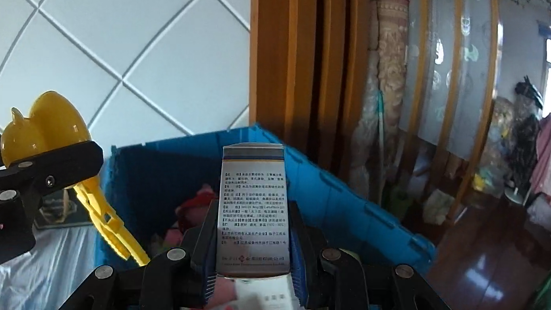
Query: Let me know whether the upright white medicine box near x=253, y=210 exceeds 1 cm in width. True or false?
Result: true
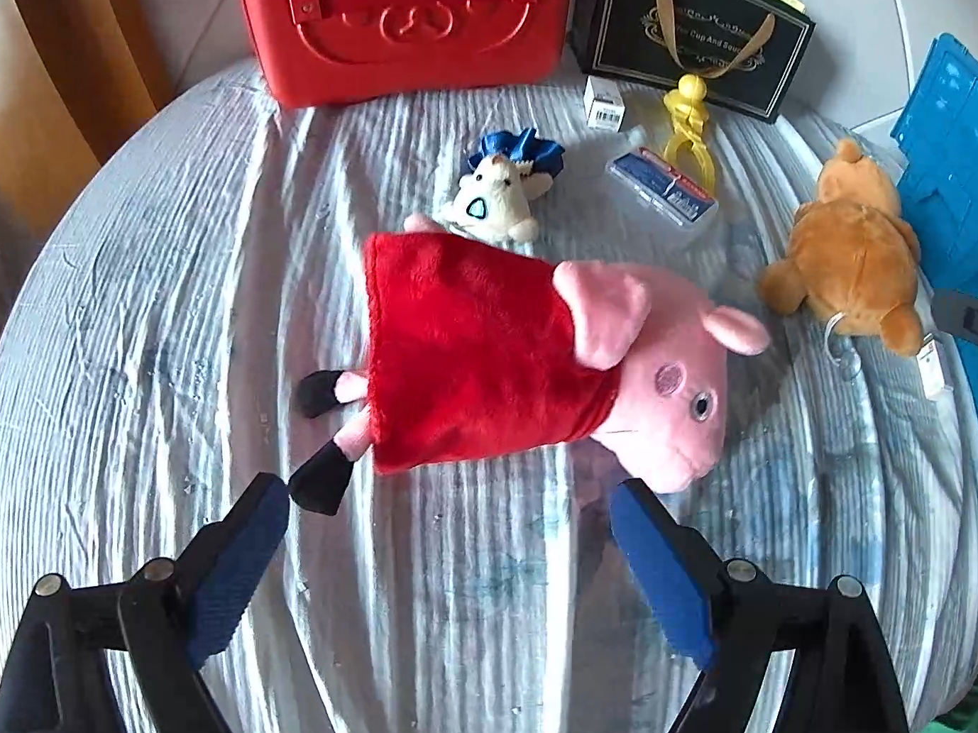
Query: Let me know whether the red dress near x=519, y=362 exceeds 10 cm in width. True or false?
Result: false
